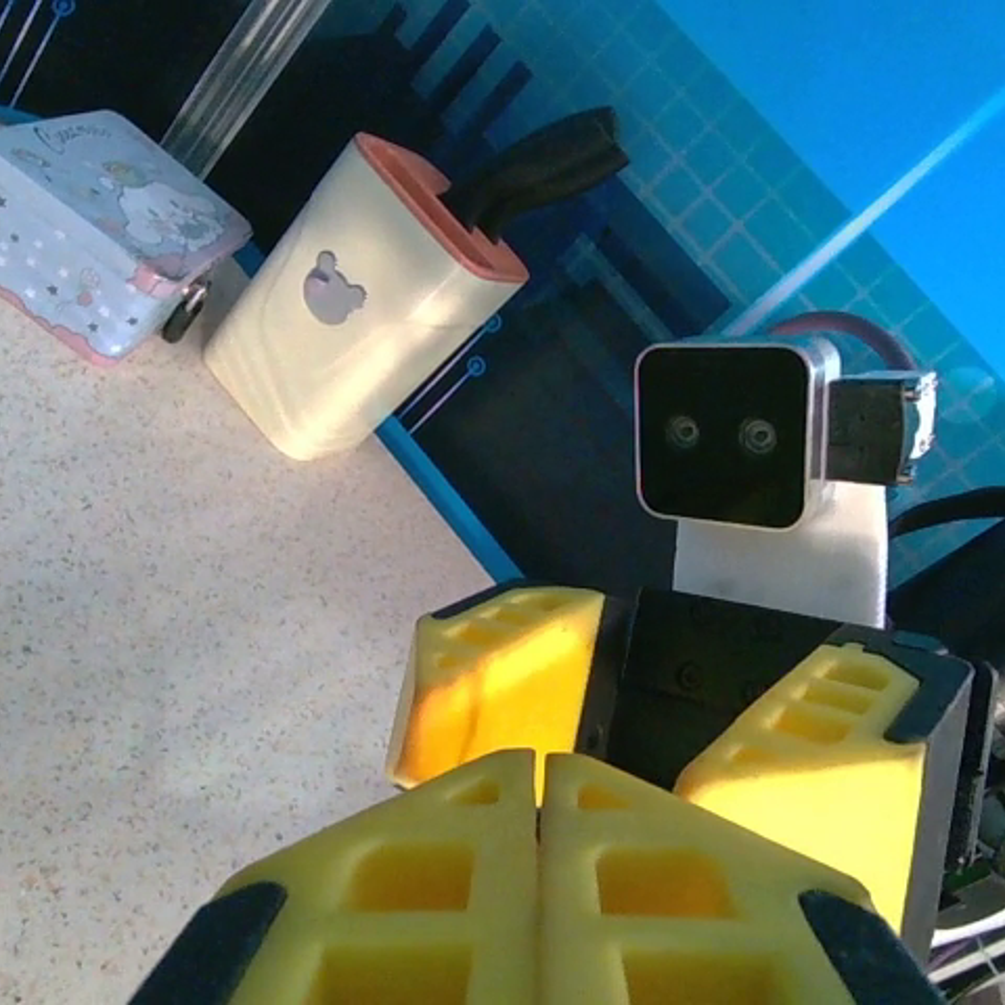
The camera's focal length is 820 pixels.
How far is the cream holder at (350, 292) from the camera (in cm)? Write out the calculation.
Real size ≈ 13.7 cm
Edge pixels: (285, 235), (424, 378)
Size in pixels = √((424 - 285)² + (378 - 235)²) = 199 px
Depth = focal length · real size / size in pixels = 820 · 13.7 / 199 = 56.5 cm
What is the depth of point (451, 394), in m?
0.77
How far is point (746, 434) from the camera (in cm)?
18.5
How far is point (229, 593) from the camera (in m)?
0.47
